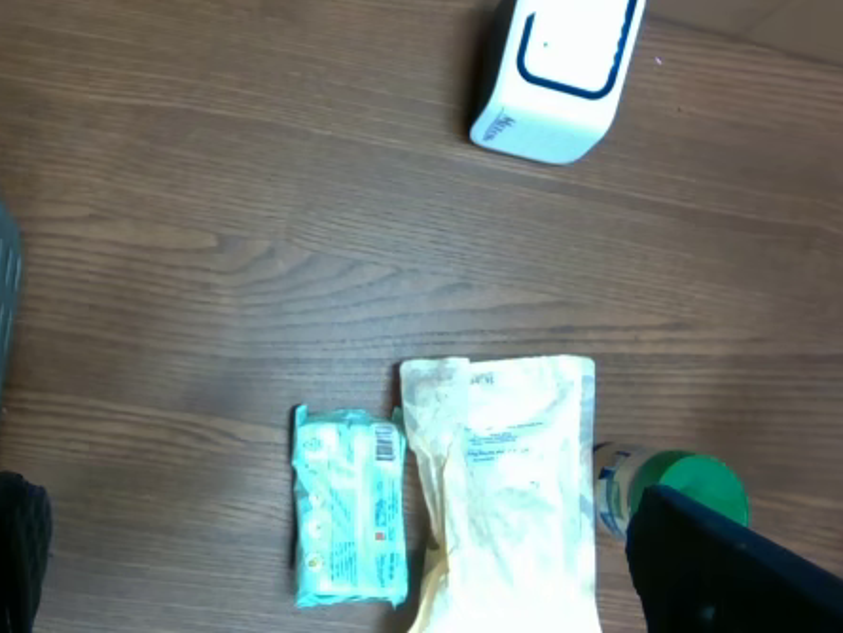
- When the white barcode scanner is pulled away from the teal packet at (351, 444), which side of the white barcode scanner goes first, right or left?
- Right
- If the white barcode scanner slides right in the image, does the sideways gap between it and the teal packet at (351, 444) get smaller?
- No
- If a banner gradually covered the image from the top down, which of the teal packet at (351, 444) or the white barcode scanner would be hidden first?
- The white barcode scanner
